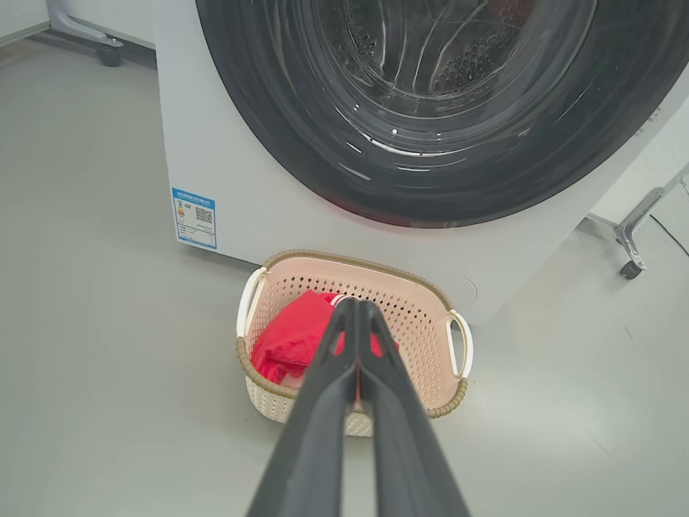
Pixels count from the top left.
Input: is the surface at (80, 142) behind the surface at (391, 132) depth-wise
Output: yes
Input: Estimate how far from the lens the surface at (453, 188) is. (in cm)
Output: 40.8 centimeters
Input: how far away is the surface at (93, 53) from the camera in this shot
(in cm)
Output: 107.7 centimeters
